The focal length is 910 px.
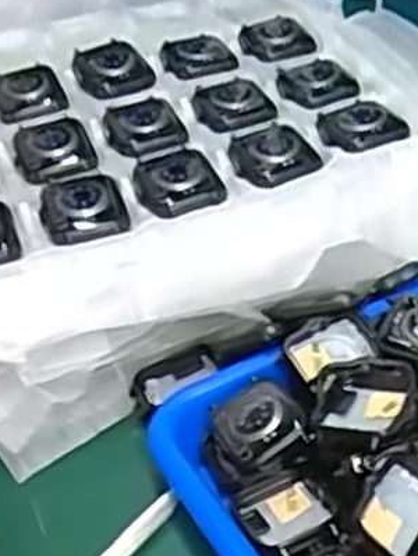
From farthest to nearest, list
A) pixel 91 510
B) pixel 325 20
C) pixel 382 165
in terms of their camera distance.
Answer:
pixel 325 20 > pixel 382 165 > pixel 91 510

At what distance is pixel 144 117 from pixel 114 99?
0.086ft

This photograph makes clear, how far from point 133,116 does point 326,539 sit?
25.1 centimetres

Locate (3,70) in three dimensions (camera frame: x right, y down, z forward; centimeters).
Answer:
(-11.6, -11.6, 55.1)

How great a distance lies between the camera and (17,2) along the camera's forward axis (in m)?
0.646

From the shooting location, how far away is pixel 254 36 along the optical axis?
0.549 m

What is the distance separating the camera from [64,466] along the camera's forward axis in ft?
1.364

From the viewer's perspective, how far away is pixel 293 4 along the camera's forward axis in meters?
0.579

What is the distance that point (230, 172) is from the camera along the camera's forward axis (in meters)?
0.458

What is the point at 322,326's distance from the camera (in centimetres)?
42.0

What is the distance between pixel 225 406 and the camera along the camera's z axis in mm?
402

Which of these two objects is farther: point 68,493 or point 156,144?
point 156,144

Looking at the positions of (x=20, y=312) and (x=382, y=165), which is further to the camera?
(x=382, y=165)

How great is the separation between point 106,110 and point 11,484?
20.6cm

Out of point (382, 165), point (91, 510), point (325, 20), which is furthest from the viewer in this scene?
point (325, 20)

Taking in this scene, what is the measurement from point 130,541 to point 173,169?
0.603 feet

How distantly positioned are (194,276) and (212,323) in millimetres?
42

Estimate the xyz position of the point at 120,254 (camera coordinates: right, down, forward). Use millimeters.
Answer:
(-39, -10, 418)

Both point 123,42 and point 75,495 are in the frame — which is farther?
point 123,42

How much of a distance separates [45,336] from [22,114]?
152 millimetres

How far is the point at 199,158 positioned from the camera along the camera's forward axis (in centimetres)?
46.4

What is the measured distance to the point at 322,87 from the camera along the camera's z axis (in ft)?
1.647

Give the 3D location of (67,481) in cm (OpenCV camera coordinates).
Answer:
(-6.4, 9.3, 41.1)
